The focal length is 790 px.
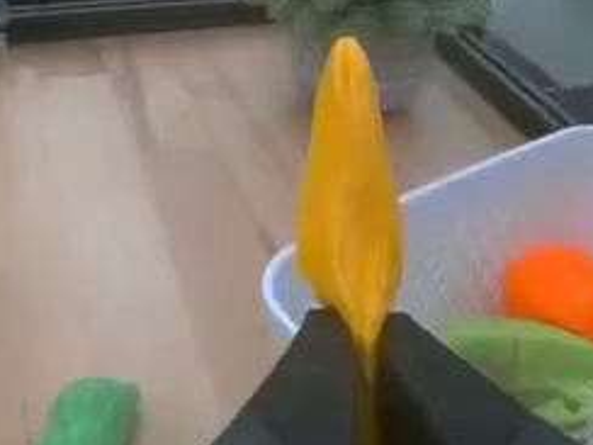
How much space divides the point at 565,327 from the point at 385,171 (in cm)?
23.5

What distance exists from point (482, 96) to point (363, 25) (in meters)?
0.136

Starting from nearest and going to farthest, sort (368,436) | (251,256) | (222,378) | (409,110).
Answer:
1. (368,436)
2. (222,378)
3. (251,256)
4. (409,110)

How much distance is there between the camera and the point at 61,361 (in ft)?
1.082

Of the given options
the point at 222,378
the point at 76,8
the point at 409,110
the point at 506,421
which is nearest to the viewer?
the point at 506,421

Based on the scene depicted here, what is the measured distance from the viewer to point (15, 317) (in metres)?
0.347

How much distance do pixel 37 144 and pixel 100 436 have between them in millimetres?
238

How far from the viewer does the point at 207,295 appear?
1.206 feet

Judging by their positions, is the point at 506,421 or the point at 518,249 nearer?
the point at 506,421

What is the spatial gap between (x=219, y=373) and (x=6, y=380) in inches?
3.42

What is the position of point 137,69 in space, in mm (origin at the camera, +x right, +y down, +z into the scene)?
(-109, -105, 542)

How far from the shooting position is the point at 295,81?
523 millimetres

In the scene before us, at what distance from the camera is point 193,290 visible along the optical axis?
14.57 inches

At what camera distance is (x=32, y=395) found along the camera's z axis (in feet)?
1.029

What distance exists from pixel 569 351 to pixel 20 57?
16.55 inches

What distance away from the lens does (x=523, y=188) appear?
33.1 cm

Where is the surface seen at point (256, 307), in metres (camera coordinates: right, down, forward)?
(-0.018, 0.039, 0.364)

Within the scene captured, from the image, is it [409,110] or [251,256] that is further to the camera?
[409,110]

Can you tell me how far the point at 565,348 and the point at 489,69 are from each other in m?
0.289

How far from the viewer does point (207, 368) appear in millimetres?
332

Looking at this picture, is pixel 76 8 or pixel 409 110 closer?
pixel 409 110

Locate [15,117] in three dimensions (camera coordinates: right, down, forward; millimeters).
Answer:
(-172, -64, 481)

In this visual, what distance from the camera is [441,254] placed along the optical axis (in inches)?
12.25
